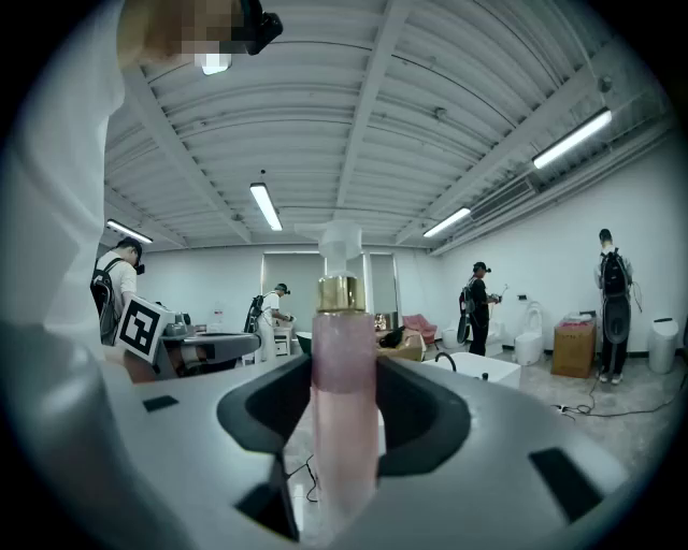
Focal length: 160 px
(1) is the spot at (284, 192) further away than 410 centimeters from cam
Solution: No
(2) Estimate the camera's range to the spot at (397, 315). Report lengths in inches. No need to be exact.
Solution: 162 inches
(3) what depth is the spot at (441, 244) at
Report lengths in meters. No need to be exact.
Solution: 4.40 meters
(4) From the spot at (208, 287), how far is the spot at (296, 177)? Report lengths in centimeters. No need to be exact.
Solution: 329 centimeters
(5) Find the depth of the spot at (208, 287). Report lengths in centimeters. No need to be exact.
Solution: 311 centimeters
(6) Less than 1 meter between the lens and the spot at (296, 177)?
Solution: No
